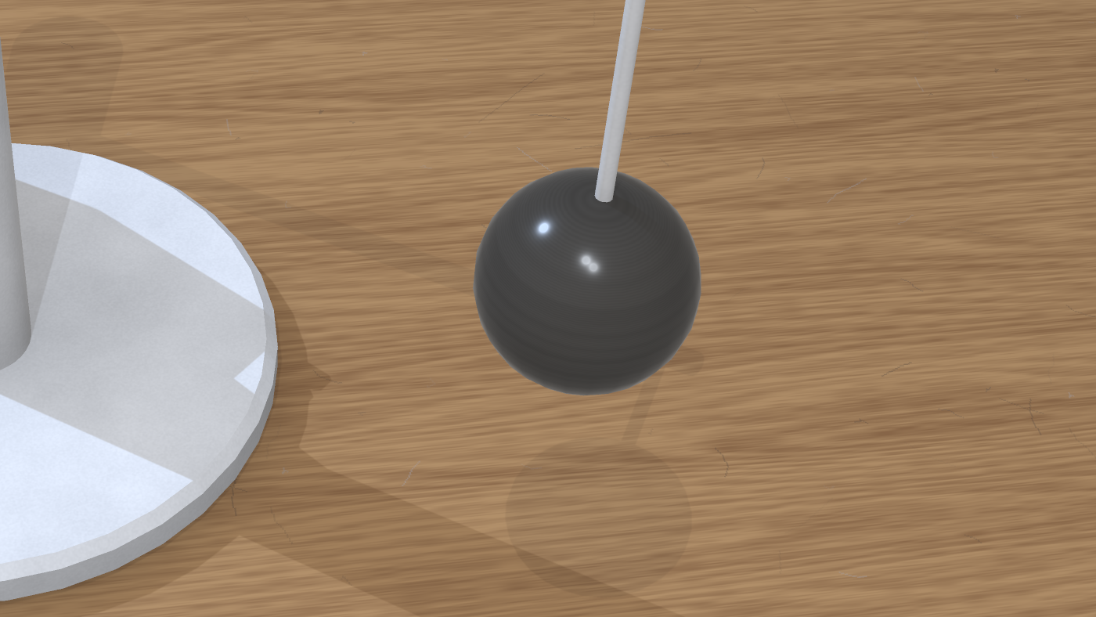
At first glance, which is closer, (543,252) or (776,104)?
(543,252)

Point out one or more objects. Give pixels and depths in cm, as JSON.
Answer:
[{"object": "ball", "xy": [586, 283], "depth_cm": 38.7}]

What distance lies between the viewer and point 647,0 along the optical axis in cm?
72.1

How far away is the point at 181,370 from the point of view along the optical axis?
22.47 inches

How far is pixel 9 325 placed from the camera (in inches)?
21.92

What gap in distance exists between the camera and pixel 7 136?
520 mm

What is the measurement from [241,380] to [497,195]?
0.378ft

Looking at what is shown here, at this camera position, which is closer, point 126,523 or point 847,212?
point 126,523

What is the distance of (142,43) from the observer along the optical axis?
681mm

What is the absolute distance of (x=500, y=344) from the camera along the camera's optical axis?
400mm

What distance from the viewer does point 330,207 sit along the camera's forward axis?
0.639 metres

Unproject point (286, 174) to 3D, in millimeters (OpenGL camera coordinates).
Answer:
(-78, 40, -646)

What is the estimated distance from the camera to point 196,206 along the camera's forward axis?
2.013 feet

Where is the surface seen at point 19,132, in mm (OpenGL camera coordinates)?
(-157, 52, -648)

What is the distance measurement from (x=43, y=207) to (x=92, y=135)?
49 mm

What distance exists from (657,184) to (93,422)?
19.4cm

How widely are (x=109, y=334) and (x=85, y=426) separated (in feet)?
0.106

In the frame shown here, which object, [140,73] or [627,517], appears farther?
[140,73]
